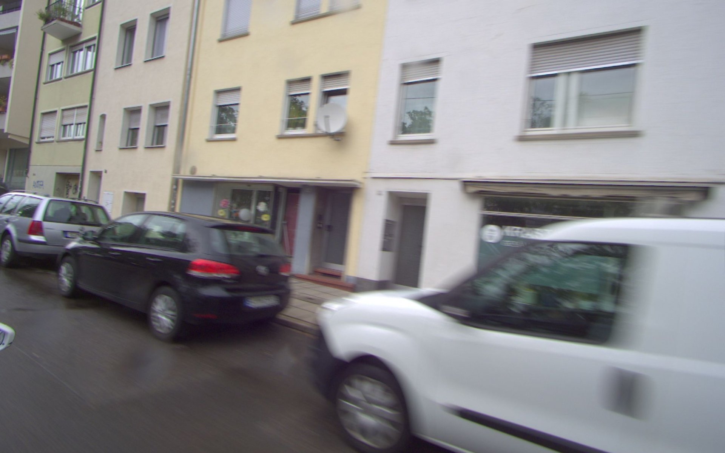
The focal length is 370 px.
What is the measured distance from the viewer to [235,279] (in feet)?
14.5

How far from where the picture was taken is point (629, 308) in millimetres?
2111

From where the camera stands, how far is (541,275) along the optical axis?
2.11 metres

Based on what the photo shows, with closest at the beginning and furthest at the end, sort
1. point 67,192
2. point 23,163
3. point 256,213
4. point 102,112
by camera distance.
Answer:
point 256,213 < point 102,112 < point 67,192 < point 23,163

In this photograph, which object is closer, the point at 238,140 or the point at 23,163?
the point at 238,140

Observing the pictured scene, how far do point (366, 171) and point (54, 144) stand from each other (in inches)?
684

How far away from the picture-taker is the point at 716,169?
5.61m

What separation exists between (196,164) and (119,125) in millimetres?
5080

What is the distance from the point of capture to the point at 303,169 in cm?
969

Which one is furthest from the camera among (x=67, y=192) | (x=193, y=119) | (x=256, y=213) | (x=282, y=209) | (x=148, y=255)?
(x=67, y=192)

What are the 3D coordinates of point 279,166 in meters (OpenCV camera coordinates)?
(-2.28, -1.84, 10.10)

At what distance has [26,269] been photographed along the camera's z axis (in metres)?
7.35

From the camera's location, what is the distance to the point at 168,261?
14.3ft

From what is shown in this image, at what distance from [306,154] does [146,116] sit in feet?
24.8

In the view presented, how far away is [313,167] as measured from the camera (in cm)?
954

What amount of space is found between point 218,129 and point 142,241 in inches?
314

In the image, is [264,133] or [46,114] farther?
[46,114]

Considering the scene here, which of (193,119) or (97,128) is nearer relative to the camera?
(193,119)

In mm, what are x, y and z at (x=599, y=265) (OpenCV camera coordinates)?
(1242, 144, 1965)

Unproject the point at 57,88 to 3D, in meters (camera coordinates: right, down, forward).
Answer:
(-14.73, -6.86, 17.87)

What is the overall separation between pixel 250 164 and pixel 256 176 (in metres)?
0.46

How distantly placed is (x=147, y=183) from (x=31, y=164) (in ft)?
35.7

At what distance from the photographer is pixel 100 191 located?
15.3 m
